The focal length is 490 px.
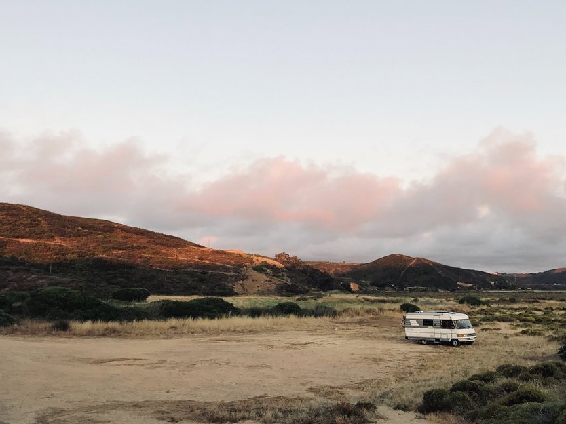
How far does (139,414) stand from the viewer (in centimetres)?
1485

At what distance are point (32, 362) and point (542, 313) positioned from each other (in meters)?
51.8

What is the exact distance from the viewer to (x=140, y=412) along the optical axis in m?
15.2

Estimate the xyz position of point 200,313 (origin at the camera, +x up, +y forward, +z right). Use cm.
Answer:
(-932, 4486, -743)

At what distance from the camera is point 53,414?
14.8 m

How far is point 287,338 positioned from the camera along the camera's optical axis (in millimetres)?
34744

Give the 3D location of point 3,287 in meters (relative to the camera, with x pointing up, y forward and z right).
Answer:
(-9.07, 59.57, -32.74)

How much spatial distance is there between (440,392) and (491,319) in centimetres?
3671

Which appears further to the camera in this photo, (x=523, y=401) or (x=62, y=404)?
(x=62, y=404)

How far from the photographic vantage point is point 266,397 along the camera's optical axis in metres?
17.1

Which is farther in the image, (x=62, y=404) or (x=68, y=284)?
(x=68, y=284)

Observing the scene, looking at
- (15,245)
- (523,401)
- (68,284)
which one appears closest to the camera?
(523,401)

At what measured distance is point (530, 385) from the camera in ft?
46.3

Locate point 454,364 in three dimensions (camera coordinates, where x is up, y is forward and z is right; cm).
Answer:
(-741, 2304, 829)

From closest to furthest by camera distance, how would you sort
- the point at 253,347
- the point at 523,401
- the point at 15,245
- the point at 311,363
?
1. the point at 523,401
2. the point at 311,363
3. the point at 253,347
4. the point at 15,245

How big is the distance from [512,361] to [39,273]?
60214 mm

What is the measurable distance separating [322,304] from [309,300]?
14.6 meters

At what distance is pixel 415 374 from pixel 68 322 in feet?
84.0

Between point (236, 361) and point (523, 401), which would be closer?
point (523, 401)

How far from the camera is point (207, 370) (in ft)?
74.6

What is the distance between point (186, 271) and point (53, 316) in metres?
40.5

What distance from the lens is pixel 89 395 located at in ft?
57.6

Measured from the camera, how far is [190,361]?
25.3 meters
